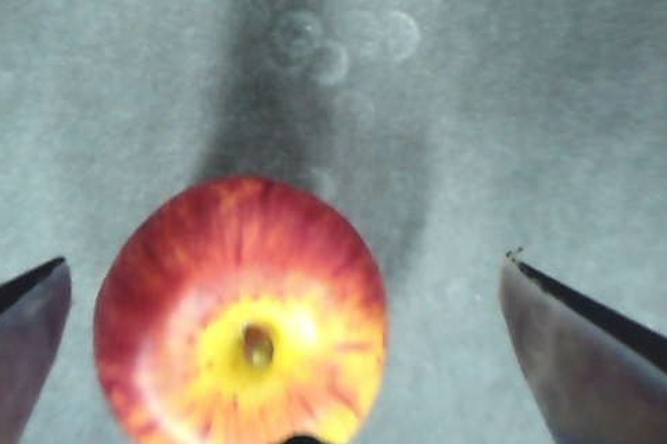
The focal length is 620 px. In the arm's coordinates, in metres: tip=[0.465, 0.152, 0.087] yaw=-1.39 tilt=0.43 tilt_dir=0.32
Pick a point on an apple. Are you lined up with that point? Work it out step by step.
Apple: at (241, 326)
Going straight down, the gripper lands at: (294, 270)
Offset right in the image ≈ -0.013 m
Offset up in the image ≈ -0.013 m
Image right, in the arm's axes = (cos(yaw), sin(yaw)) = (cos(-1.39), sin(-1.39)) = (0.180, -0.984)
Image up, in the arm's axes = (-sin(yaw), cos(yaw)) = (0.984, 0.180)
Move = offset right × image right + offset up × image up = -0.013 × (0.180, -0.984) + (-0.013) × (0.984, 0.180) = (-0.015, 0.010) m
New position = tip + move = (0.465, 0.152) + (-0.015, 0.010) = (0.450, 0.162) m
Length of the move = √((-0.015)² + 0.010²) = 0.018 m
Lined up (within 0.02 m)? 0.018 < 0.02, so yes
